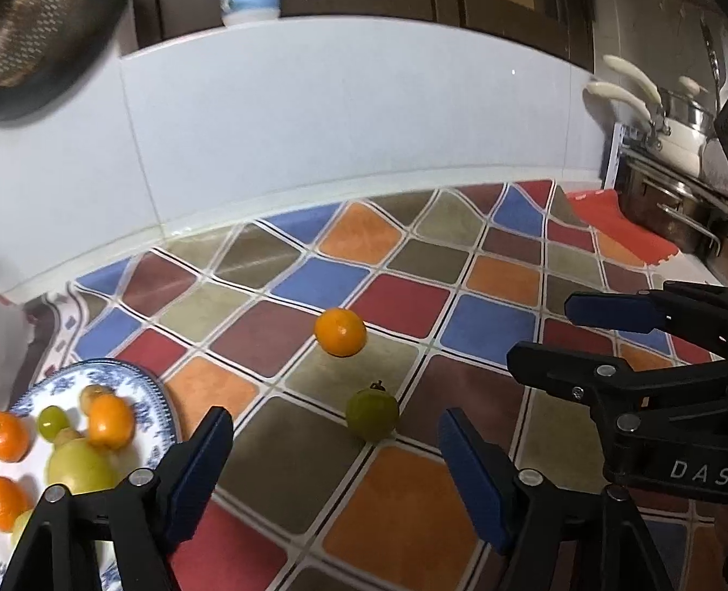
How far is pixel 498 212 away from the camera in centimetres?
38.9

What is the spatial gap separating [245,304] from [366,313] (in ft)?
0.344

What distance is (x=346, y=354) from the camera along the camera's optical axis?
8.53 inches

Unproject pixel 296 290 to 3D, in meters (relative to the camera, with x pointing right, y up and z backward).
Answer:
(-0.059, 0.004, -0.285)

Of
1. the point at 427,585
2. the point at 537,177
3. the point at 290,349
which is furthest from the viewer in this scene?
the point at 537,177

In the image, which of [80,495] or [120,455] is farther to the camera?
[120,455]

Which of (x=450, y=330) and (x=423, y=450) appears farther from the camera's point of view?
(x=450, y=330)

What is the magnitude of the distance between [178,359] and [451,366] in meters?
0.199

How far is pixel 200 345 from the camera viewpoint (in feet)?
0.761

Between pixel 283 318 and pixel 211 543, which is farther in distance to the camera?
pixel 283 318

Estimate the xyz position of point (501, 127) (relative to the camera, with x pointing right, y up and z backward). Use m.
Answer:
(0.189, 0.229, -0.380)

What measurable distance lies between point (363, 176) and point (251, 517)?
33.8 cm

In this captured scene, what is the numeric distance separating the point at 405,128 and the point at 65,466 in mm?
415

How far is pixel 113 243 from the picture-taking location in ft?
0.914

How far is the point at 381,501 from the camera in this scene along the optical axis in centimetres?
14.0

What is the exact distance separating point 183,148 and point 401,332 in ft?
0.870

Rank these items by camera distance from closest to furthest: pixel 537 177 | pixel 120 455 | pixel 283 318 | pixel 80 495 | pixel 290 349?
pixel 80 495
pixel 120 455
pixel 290 349
pixel 283 318
pixel 537 177

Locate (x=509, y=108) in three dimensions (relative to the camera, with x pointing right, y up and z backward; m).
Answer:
(0.201, 0.256, -0.367)

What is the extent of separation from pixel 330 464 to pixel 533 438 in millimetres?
119

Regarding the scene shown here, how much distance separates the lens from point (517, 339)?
22.9 centimetres

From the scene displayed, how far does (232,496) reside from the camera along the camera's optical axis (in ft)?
0.458

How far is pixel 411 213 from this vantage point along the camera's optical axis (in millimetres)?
357

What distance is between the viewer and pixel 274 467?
0.508 ft
